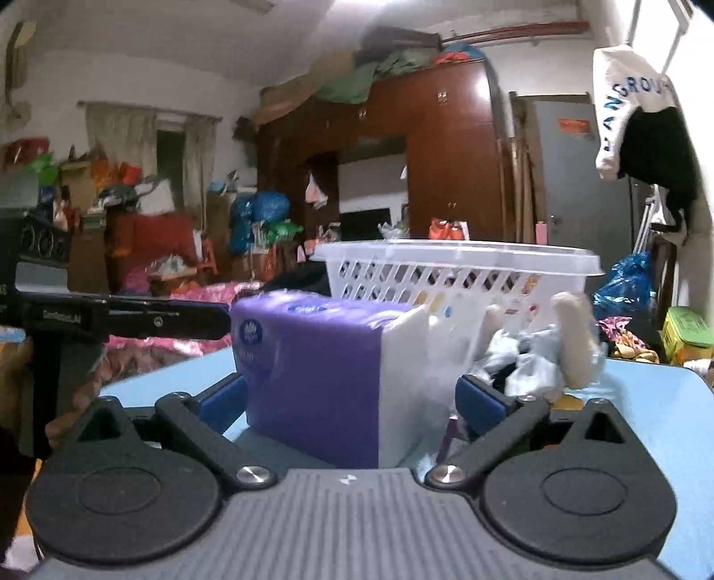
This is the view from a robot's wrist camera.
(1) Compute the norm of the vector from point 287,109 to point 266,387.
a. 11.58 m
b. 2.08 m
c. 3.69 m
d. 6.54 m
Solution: c.
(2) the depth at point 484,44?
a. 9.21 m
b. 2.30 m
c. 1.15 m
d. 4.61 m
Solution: b.
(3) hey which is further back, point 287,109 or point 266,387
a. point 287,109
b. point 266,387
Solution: a.
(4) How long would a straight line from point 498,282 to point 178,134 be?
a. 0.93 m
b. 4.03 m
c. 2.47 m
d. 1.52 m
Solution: b.
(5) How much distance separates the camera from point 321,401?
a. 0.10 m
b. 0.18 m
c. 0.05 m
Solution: b.
